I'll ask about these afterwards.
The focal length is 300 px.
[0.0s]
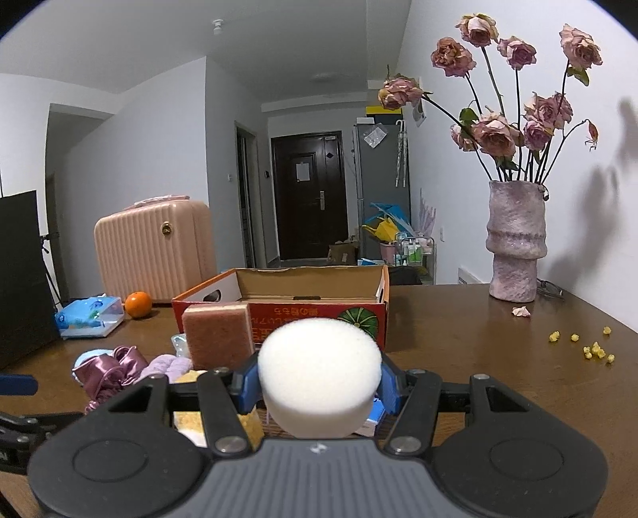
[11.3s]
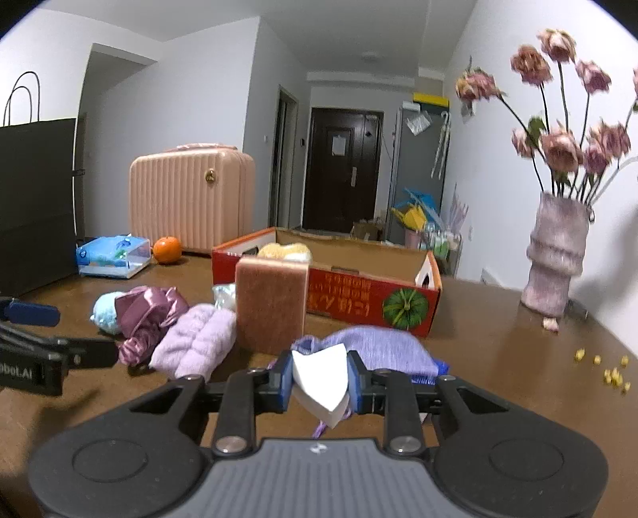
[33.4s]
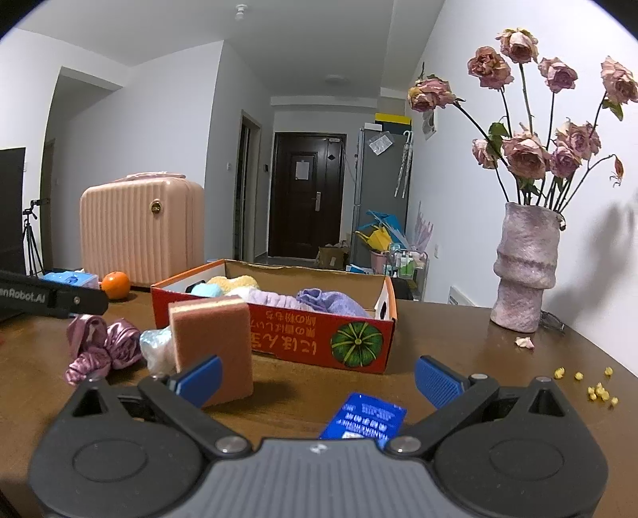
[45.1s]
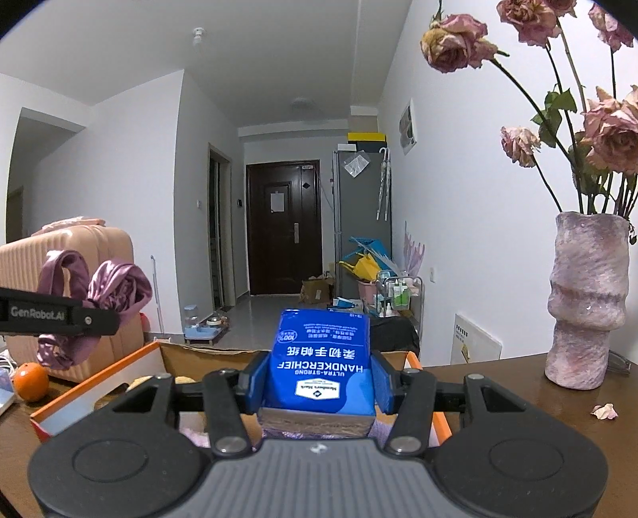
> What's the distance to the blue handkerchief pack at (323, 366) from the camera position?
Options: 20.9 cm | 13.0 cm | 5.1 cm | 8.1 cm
13.0 cm
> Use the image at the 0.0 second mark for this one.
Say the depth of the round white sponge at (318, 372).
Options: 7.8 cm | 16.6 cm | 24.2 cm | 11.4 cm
11.4 cm
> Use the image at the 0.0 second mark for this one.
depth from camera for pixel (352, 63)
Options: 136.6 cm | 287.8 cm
287.8 cm
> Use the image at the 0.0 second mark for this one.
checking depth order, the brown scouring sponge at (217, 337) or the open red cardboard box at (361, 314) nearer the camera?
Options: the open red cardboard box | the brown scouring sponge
the brown scouring sponge
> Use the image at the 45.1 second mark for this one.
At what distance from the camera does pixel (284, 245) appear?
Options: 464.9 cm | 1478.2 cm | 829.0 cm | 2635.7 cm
464.9 cm
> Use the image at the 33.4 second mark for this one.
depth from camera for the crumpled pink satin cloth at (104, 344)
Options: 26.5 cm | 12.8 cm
26.5 cm
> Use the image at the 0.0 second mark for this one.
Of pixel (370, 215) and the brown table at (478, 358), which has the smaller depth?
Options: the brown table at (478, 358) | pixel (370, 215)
the brown table at (478, 358)
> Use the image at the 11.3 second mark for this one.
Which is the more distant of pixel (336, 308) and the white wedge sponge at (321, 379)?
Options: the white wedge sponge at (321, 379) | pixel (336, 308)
pixel (336, 308)
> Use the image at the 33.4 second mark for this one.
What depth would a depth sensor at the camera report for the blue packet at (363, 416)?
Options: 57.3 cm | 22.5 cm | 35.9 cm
22.5 cm
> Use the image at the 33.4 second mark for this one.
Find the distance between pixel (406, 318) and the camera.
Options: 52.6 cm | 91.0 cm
52.6 cm
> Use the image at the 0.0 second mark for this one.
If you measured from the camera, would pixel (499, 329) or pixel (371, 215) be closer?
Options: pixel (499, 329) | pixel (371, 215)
pixel (499, 329)
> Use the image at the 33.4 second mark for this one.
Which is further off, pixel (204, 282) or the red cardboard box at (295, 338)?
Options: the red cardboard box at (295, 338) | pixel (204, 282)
pixel (204, 282)
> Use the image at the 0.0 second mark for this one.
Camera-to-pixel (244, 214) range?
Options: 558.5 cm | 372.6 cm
372.6 cm
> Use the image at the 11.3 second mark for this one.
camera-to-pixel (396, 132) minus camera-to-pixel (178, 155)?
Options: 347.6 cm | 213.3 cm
213.3 cm
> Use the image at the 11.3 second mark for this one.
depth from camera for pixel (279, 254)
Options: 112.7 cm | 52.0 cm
52.0 cm
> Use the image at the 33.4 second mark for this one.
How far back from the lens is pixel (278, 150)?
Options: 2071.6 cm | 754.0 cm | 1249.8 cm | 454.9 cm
454.9 cm
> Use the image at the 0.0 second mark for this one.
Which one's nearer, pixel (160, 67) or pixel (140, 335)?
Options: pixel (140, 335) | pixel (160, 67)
pixel (140, 335)
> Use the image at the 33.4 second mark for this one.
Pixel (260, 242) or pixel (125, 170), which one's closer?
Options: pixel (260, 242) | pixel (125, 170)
pixel (125, 170)
